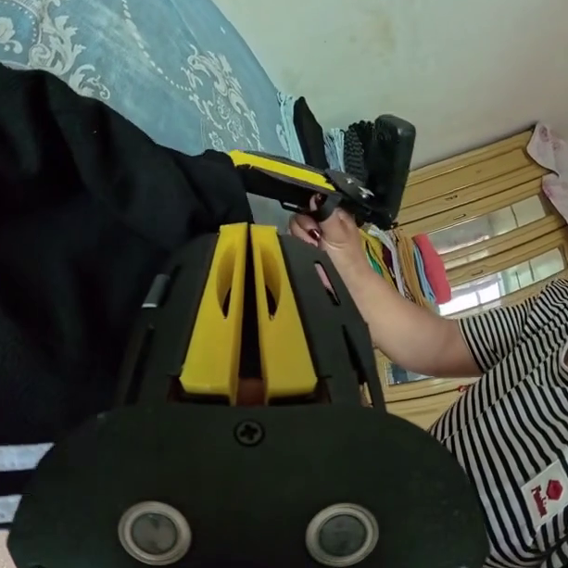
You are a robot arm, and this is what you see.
> Give me the depth of point (448, 90).
(1) 88.9 inches
(2) 46.2 inches
(3) 24.0 inches
2
> Can you measure point (448, 90) to point (426, 397)?
(1) 55.7 inches
(2) 20.4 inches
(3) 92.2 inches
(4) 33.7 inches
3
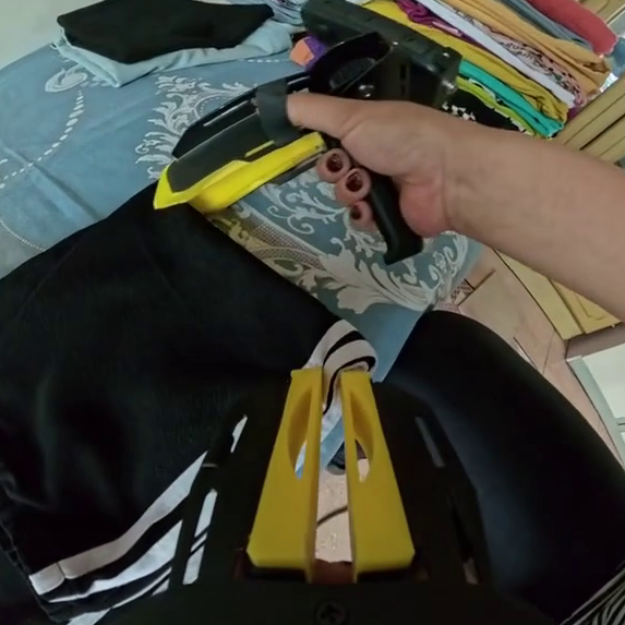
> Give me the depth of point (578, 403).
(1) 13.4 inches
(2) 28.5 inches
(3) 60.9 inches
(4) 6.3 inches
3
> Can you measure point (307, 254) to point (365, 572)?
(1) 13.7 inches
(2) 9.2 inches
(3) 20.5 inches
(4) 6.1 inches
1
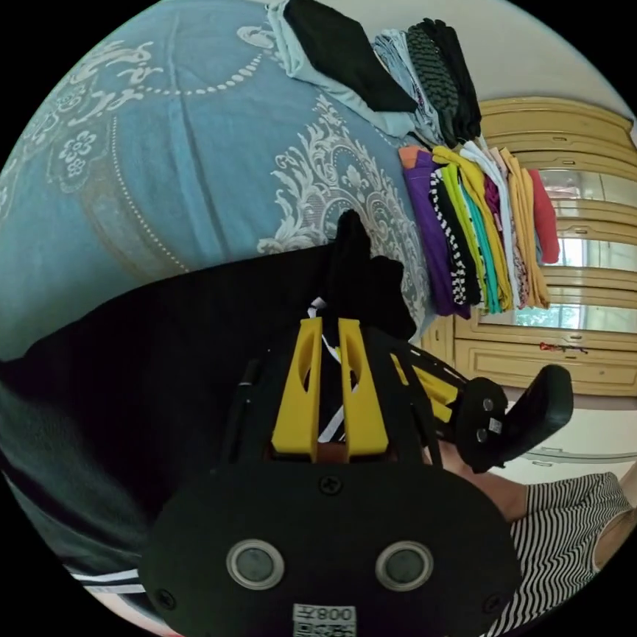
> Give me the depth of point (518, 344).
(1) 24.6 inches
(2) 6.0 inches
(3) 49.9 inches
(4) 12.1 inches
3
> Can you measure point (502, 258) to point (491, 208)?
(1) 11.1 inches
(2) 5.5 inches
2
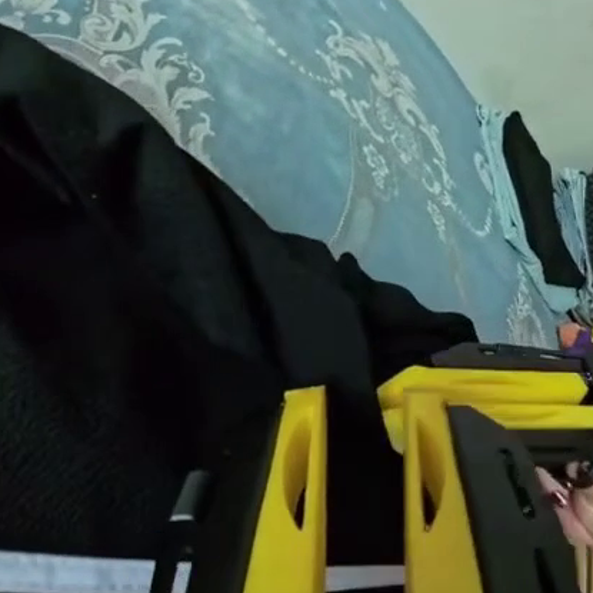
> Give me the depth of point (363, 145).
(1) 20.4 inches
(2) 12.1 inches
(3) 4.3 inches
(4) 7.2 inches
1
> Can you measure point (275, 213) to point (350, 72)?
(1) 7.8 inches
(2) 14.3 inches
(3) 26.3 inches
2
